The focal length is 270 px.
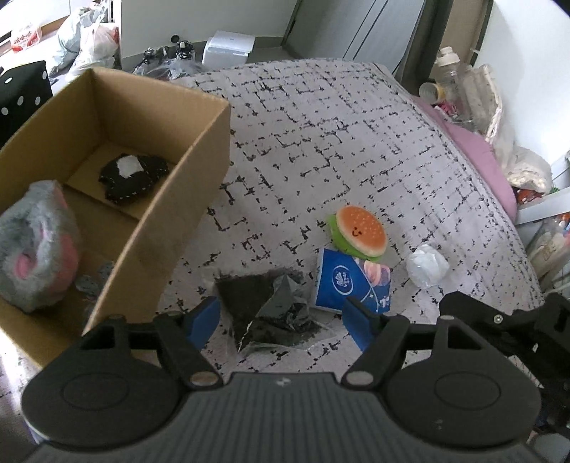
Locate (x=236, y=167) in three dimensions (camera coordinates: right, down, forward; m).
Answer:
(-0.046, -0.071, 0.257)

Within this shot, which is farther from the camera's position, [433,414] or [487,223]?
[487,223]

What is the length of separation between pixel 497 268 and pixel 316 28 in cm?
134.2

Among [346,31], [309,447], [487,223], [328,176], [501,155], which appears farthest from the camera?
[346,31]

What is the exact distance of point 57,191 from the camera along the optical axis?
141 mm

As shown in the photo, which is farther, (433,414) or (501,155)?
(501,155)

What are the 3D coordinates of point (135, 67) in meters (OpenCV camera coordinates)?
(-0.609, -0.709, 0.808)

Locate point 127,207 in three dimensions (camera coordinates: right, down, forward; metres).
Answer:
(-0.134, -0.026, 0.201)

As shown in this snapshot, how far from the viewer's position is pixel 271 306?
18.2 centimetres

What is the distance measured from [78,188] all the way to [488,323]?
317 millimetres

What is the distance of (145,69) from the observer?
758mm

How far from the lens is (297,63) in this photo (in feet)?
1.188

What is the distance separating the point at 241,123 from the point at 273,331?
22.4cm

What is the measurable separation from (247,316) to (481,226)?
1.256 feet

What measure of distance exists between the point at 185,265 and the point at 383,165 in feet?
0.869

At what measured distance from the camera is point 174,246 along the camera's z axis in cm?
17.0

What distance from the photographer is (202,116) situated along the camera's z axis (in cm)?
17.7

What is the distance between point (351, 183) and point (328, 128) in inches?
3.37

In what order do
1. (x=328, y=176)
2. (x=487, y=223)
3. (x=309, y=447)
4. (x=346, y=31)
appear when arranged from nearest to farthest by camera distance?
(x=309, y=447)
(x=328, y=176)
(x=487, y=223)
(x=346, y=31)

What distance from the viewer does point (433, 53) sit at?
0.446 m

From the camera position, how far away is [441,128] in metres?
0.443

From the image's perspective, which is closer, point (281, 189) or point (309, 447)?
point (309, 447)

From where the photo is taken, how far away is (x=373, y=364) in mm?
64
